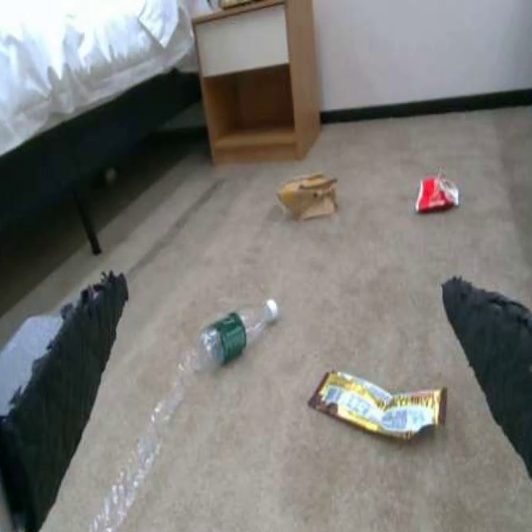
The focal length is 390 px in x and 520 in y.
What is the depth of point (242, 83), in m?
1.830
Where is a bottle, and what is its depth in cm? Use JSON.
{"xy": [225, 338], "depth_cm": 74.2}
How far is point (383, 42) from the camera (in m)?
1.634
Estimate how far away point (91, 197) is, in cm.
170.1
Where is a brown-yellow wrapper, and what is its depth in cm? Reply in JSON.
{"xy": [343, 395], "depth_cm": 64.4}
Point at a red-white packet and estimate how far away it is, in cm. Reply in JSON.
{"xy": [439, 193], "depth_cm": 107.8}
